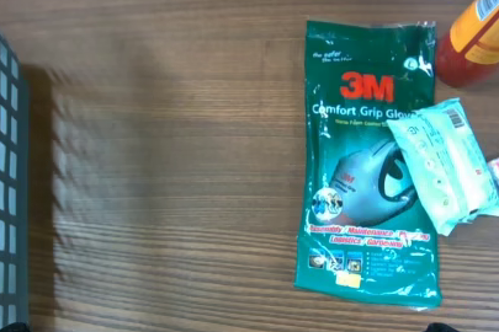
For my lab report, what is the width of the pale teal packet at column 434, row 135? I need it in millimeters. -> 72
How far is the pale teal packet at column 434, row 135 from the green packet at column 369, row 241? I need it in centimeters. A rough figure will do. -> 12
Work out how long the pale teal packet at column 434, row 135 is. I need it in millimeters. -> 116
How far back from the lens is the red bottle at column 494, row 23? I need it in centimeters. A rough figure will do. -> 34
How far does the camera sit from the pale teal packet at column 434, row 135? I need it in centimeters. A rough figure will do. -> 38
